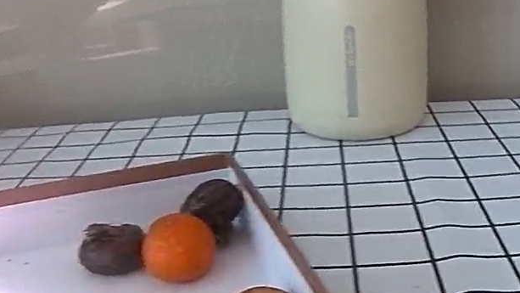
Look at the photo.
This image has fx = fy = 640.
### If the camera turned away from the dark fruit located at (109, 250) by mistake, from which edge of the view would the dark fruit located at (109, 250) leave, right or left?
left

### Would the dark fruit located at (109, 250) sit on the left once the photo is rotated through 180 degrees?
no

